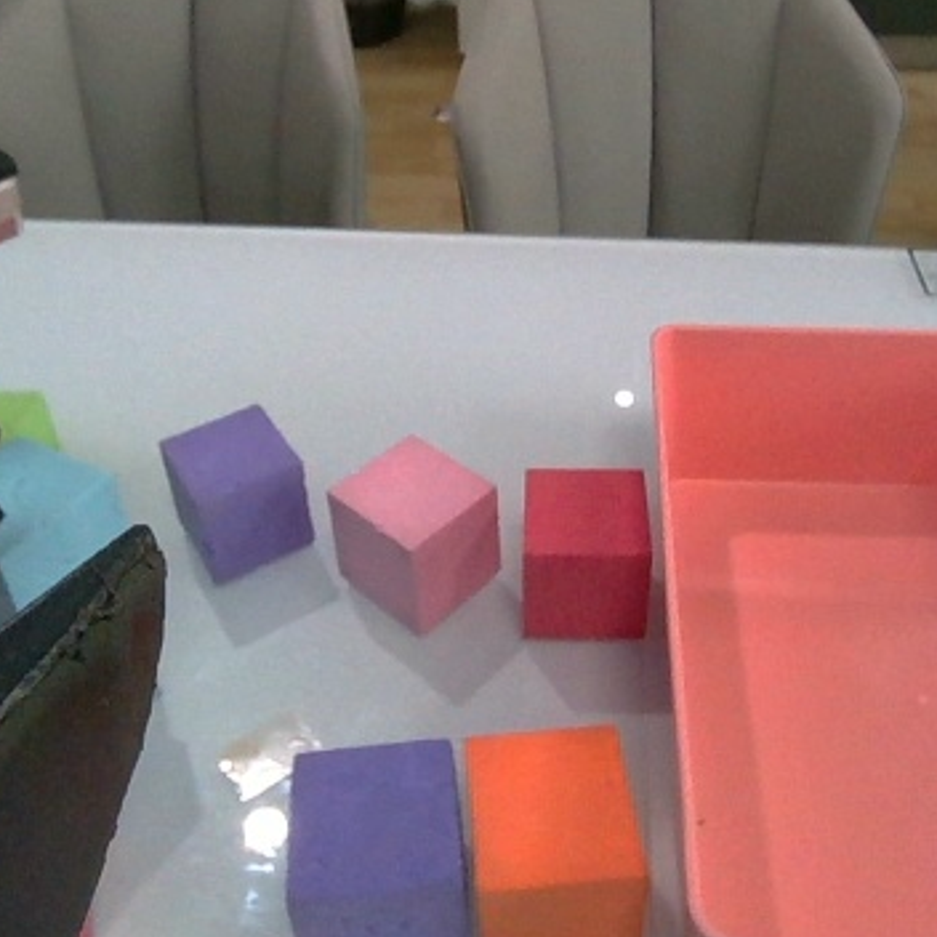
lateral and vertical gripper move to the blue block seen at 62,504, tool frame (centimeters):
21.8 left, then 24.1 down
